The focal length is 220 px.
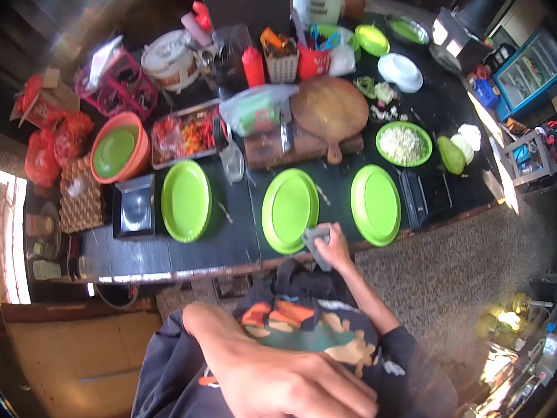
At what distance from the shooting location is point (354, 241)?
2.101 feet

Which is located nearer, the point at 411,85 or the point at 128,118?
the point at 128,118

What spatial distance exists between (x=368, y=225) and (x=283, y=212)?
25.2cm

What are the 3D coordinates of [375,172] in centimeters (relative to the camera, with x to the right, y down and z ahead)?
(29.7, -11.0, 61.6)

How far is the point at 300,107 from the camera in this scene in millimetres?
648

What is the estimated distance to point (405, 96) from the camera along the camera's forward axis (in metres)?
0.68

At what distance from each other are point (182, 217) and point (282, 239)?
0.30 metres

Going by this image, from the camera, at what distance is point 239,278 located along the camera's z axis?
132.6cm

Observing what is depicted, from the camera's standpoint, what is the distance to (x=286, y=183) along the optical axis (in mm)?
629

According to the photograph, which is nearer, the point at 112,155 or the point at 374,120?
the point at 112,155

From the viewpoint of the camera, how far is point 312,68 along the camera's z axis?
0.63m

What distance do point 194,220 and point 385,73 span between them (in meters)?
0.91

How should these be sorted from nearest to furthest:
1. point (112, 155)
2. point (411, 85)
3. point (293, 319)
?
point (293, 319) → point (112, 155) → point (411, 85)

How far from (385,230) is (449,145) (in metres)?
0.42

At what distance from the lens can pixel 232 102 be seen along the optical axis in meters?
0.56

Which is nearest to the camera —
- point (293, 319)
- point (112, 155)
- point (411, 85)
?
point (293, 319)

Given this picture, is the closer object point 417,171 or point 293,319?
point 293,319

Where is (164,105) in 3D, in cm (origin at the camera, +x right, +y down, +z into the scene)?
(-45.5, -41.5, 71.7)

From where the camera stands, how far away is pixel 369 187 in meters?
0.60

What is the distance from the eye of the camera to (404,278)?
1.35 meters

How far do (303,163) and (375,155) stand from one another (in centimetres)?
24.6

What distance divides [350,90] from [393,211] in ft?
1.38

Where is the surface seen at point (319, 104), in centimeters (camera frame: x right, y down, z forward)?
(13.5, -33.7, 63.8)
